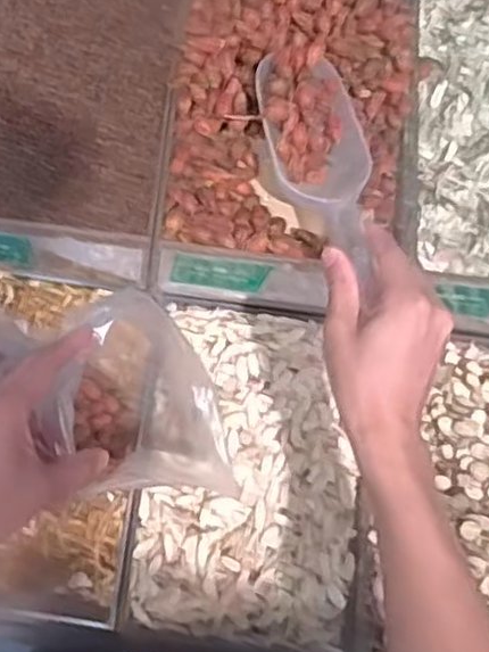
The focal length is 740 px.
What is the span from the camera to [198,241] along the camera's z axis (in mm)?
588

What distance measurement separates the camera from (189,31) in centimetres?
61.0

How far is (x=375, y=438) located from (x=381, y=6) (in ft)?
1.238

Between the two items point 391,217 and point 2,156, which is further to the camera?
point 391,217

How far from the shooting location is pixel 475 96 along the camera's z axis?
0.598m

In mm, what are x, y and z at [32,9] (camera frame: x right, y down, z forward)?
(-175, -262, 568)

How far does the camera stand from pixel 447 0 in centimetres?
65.7

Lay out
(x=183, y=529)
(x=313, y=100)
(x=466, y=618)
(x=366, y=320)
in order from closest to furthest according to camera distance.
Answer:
(x=466, y=618)
(x=366, y=320)
(x=313, y=100)
(x=183, y=529)

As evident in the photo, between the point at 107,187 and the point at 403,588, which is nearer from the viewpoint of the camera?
the point at 403,588

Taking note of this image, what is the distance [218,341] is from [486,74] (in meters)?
0.321

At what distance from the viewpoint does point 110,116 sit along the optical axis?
0.579 metres

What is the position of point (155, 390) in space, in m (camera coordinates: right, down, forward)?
(-0.086, 0.059, 0.700)

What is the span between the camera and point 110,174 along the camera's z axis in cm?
57.8

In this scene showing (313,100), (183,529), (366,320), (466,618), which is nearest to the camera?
(466,618)

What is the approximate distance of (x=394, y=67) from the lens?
24.61 inches

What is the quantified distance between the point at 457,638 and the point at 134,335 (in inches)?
14.82

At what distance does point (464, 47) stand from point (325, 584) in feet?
1.548

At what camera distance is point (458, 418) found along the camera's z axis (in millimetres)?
695

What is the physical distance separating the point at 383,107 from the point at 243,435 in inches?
12.11

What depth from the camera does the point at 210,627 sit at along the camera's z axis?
668mm

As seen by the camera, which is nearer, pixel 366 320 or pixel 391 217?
pixel 366 320

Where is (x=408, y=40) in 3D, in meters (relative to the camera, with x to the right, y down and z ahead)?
(0.137, -0.242, 0.625)

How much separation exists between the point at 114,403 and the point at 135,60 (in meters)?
0.308
